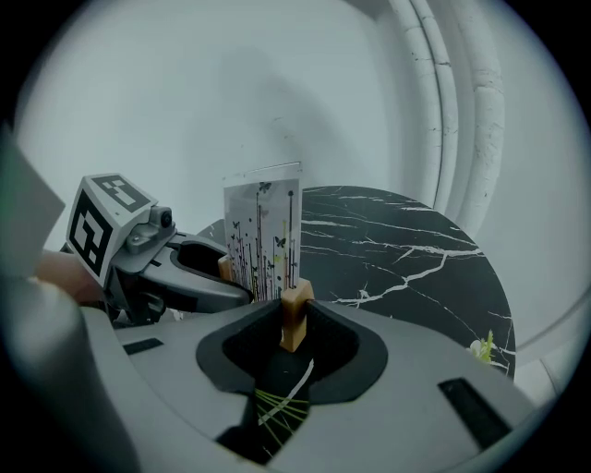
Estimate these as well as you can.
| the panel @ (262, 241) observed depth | 11.8 cm |
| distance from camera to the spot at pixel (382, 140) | 50.7 cm |
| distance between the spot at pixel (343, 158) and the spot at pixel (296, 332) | 61.8 cm |
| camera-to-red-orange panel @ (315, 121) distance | Not found |
